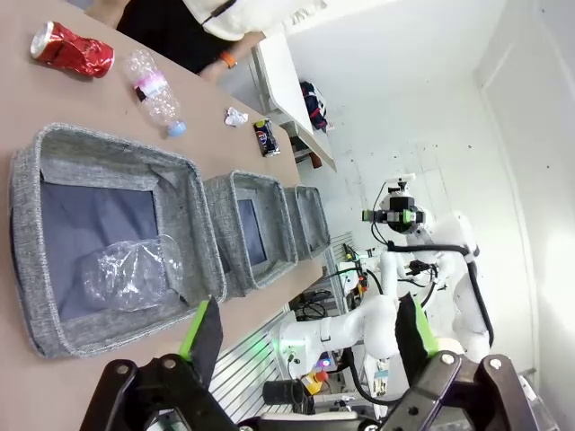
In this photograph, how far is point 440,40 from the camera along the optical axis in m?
2.427

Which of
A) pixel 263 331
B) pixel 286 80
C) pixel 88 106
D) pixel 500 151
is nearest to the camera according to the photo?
pixel 88 106

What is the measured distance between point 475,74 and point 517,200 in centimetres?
152.5

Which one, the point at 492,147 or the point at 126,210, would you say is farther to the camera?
the point at 492,147

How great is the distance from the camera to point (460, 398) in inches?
3.52

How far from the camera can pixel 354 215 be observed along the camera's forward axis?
3.743 meters

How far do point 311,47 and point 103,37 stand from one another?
239.0 centimetres

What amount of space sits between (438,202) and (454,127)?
2.936ft

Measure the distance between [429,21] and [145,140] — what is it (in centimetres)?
260.2

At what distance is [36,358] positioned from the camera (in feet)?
0.776

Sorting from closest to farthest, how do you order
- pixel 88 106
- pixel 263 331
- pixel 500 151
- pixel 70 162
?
pixel 70 162 → pixel 88 106 → pixel 263 331 → pixel 500 151

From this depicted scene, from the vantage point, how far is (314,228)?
117.3 cm

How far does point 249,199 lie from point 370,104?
3285 millimetres

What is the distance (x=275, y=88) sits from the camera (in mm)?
1335

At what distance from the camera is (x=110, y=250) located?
1.221ft

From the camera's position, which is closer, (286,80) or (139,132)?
(139,132)

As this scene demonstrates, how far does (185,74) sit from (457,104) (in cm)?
353.8

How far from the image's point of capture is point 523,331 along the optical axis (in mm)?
3112

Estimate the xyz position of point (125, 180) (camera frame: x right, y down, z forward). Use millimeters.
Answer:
(-237, -57, 423)

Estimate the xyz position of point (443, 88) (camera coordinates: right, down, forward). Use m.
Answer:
(1.776, -1.537, 3.308)

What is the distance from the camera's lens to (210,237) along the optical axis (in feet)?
1.573

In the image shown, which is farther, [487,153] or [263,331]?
[487,153]

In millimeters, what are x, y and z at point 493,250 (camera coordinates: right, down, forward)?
(2320, 343, 3230)
